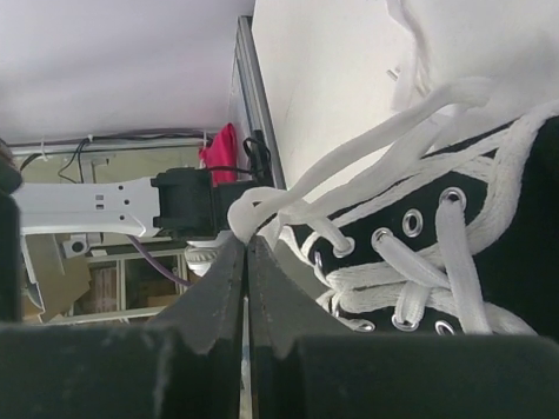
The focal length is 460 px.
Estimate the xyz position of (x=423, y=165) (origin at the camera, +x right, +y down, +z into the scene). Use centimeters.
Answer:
(4.4, -1.4, 14.5)

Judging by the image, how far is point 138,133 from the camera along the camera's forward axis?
0.921 m

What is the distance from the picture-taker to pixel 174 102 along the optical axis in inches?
34.06

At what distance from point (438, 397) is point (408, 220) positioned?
0.118m

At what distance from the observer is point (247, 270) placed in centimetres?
11.3

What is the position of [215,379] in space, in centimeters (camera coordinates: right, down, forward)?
(-0.6, 1.7, 4.6)

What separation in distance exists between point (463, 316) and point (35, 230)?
0.464 meters

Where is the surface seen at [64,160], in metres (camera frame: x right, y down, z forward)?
(-0.436, -0.099, 0.899)

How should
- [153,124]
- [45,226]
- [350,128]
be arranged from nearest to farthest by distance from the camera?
[350,128], [45,226], [153,124]

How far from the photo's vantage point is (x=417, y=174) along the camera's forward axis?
14.6cm

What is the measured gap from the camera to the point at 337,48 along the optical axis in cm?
33.9

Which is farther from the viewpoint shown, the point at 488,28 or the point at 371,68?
the point at 371,68

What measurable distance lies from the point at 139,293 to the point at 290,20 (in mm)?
3021

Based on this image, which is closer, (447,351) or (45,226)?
(447,351)

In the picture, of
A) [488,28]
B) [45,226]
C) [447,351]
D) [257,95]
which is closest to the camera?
[447,351]

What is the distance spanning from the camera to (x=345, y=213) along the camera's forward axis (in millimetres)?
165

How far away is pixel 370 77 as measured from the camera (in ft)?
0.951

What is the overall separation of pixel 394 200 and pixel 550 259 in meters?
0.050

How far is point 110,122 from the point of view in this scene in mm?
875

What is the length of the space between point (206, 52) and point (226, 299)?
2.449ft

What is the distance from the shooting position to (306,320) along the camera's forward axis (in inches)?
3.16

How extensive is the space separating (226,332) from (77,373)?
0.143ft

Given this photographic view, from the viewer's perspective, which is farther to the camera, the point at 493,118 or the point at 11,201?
the point at 493,118
